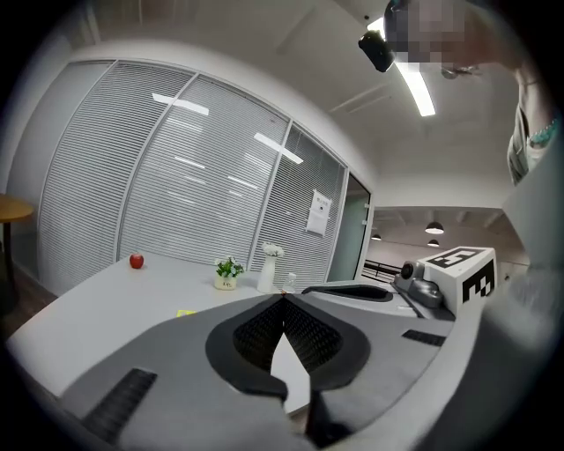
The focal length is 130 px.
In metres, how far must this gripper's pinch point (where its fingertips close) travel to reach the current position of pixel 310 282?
1.672

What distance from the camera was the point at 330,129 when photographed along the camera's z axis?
167.4 cm

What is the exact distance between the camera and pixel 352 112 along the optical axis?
1.758 meters

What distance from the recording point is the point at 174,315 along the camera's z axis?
33.1cm

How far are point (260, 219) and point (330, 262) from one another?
3.918 feet

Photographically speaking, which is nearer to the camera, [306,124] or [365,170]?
[306,124]

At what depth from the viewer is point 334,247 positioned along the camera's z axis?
5.850ft

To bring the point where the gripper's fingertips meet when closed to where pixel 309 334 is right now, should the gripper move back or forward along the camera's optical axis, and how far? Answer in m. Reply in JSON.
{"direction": "back", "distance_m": 0.038}

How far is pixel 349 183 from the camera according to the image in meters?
2.173

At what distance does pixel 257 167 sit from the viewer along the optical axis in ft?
3.882

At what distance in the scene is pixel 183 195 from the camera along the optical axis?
874mm

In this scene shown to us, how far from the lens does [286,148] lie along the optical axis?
1.342 meters

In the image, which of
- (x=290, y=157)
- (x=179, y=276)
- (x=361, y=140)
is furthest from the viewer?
(x=361, y=140)

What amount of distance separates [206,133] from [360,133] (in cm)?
274.4

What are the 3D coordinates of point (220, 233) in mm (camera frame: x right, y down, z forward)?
(-533, 64, 1047)

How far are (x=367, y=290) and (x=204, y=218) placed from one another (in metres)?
1.124

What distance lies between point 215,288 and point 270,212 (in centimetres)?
82.9

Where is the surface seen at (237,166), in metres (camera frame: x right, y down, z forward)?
(-0.416, -0.526, 1.083)

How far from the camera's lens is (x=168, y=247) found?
0.826 meters

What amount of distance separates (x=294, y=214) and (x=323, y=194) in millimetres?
550

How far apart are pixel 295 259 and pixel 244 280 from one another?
0.699 metres

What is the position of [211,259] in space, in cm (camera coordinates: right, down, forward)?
(-60.6, 27.8, 101.3)

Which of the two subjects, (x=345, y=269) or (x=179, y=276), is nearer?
(x=179, y=276)

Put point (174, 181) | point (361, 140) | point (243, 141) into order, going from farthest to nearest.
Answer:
point (361, 140) → point (243, 141) → point (174, 181)

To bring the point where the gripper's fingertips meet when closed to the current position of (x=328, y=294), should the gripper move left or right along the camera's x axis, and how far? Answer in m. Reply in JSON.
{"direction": "right", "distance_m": 0.032}

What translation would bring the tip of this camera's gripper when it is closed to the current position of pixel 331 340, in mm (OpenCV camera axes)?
(17, 7, -55)

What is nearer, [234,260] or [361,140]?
[234,260]
